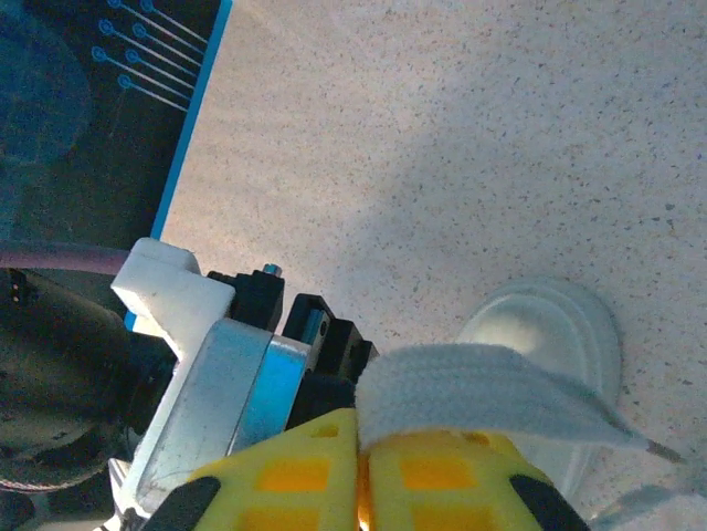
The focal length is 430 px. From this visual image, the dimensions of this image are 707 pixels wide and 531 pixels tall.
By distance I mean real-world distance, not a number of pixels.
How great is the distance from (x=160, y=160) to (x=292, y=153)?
32.1cm

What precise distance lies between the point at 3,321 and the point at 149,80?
0.627 m

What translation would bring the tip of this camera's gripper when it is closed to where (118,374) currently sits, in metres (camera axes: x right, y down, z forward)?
(-0.089, 0.004, 0.067)

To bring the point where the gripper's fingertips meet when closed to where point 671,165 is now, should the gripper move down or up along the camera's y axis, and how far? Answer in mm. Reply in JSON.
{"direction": "up", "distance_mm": 94}

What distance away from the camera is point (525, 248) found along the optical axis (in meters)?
0.290

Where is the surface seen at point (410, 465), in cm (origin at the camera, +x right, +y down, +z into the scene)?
(0.9, 3.2, 7.0)

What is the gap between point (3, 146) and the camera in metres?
0.544

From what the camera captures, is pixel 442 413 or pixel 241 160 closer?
pixel 442 413

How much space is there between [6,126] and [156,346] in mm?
550

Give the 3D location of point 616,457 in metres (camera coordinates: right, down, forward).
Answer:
(0.145, 0.104, 0.237)

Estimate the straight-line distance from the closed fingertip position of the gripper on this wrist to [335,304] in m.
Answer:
0.301

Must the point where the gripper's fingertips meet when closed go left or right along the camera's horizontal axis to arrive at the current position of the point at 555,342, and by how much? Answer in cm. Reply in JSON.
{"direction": "right", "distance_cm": 10.2}

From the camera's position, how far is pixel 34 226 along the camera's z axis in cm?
59.1

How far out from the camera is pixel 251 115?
540mm

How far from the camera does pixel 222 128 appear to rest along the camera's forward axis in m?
0.581

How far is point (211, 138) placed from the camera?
1.957 ft

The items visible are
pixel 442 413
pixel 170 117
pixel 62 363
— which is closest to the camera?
pixel 442 413

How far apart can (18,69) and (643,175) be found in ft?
2.234

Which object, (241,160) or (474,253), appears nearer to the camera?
(474,253)

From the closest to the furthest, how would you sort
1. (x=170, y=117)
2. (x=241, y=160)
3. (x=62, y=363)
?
(x=62, y=363) < (x=241, y=160) < (x=170, y=117)

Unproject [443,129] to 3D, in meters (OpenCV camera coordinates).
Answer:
(0.071, -0.113, 0.349)

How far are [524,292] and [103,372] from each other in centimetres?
21.9

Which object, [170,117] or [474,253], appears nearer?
[474,253]

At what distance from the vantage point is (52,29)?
54.5cm

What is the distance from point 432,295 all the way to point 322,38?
0.324m

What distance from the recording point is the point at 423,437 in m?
0.075

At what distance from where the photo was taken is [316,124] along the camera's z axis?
455mm
